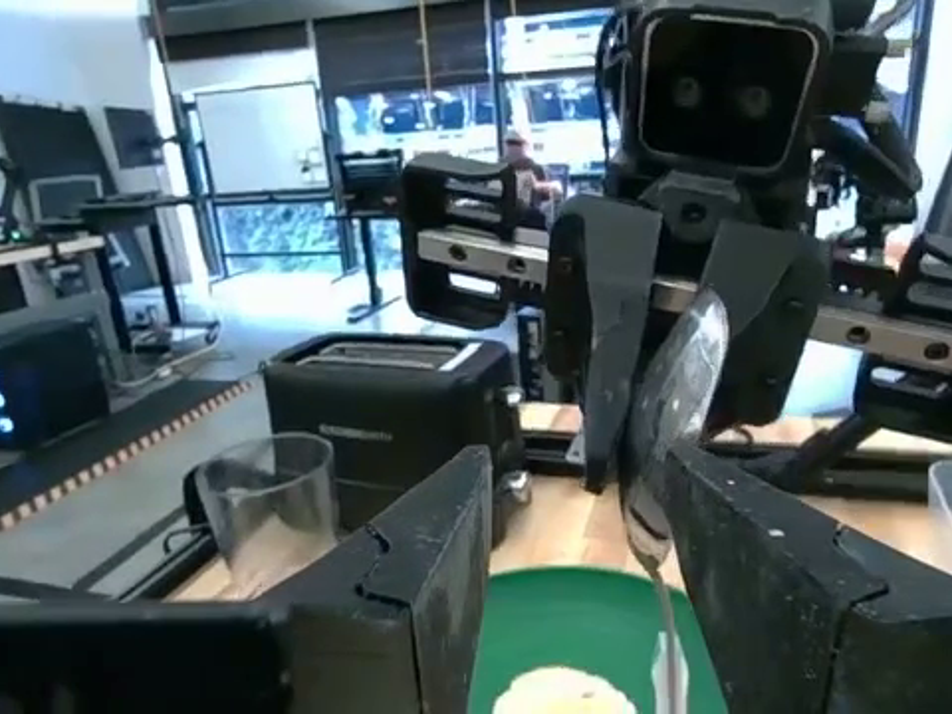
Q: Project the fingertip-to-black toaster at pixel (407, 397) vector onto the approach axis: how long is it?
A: 0.395 m
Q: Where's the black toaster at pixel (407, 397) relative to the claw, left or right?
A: Left
